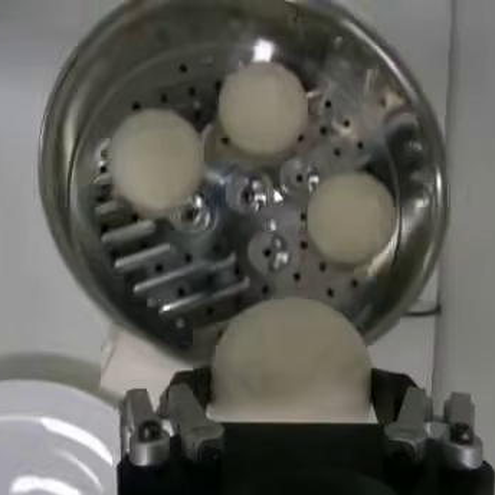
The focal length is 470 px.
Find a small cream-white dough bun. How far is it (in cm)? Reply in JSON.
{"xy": [264, 94], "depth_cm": 37.8}
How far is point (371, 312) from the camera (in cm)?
36.1
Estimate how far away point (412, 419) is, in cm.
16.2
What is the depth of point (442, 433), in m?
0.159
